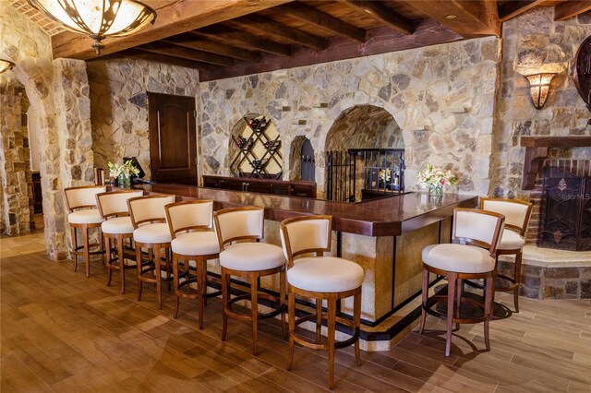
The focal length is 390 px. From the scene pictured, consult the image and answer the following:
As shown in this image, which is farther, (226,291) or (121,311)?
(121,311)

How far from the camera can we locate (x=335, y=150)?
17.6 feet

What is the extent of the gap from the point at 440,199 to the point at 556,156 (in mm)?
1402

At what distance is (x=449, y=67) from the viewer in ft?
13.2

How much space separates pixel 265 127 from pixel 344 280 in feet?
14.2

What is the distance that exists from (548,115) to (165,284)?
4.20 m

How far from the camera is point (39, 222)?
7328mm

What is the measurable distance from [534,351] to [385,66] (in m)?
3.17

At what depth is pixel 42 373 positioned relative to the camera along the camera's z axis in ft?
7.91

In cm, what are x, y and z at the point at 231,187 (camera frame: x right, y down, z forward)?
(-104, -14, 624)

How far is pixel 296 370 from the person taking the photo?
243 cm

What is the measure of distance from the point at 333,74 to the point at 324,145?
2.97ft

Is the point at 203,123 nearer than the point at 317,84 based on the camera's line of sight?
No

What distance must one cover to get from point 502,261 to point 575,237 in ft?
2.46

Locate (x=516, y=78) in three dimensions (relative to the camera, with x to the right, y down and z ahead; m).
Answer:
(2.22, -1.18, 3.88)

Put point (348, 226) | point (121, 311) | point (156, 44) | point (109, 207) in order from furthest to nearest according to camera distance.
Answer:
1. point (156, 44)
2. point (109, 207)
3. point (121, 311)
4. point (348, 226)

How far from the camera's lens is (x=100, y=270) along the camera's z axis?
175 inches

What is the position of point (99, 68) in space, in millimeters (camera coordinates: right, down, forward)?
(-2605, -1698, 5133)

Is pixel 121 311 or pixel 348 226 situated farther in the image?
pixel 121 311

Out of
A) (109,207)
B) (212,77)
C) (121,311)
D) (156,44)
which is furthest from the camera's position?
(212,77)

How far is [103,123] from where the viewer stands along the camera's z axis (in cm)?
523

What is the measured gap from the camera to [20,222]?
648 cm

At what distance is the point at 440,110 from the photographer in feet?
13.5
